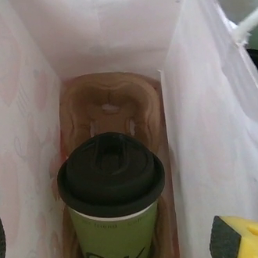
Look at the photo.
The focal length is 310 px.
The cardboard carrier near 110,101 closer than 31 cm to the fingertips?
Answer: Yes.
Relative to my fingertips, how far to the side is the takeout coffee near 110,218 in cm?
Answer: right by 0.3
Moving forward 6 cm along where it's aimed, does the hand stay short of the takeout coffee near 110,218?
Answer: Yes.
